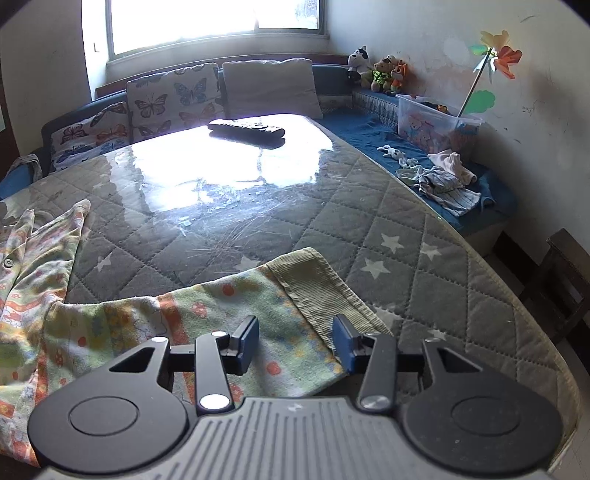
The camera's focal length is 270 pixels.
Comparing the point at (493, 147) with the point at (113, 345), the object at greater depth is the point at (493, 147).
Comparing the point at (407, 50) with the point at (108, 277), the object at greater depth is the point at (407, 50).
Comparing the point at (278, 194) with the point at (317, 90), the object at greater depth is the point at (317, 90).
In this image, the depth of the point at (170, 178) is roughly 0.336 m.
